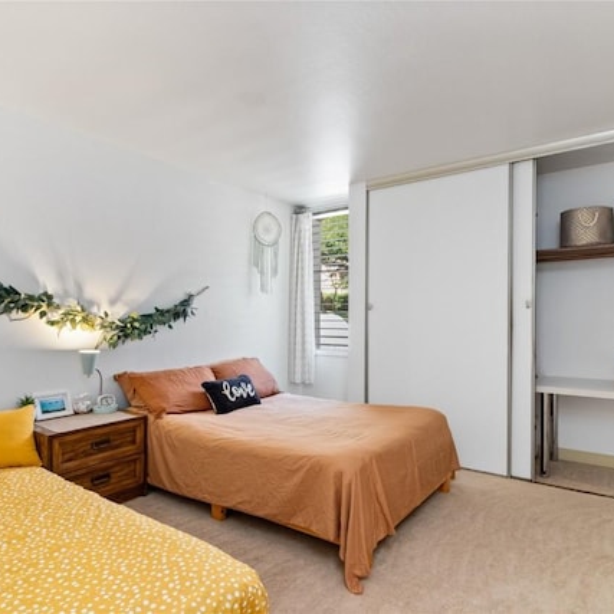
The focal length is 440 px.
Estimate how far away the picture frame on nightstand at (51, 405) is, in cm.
295.5
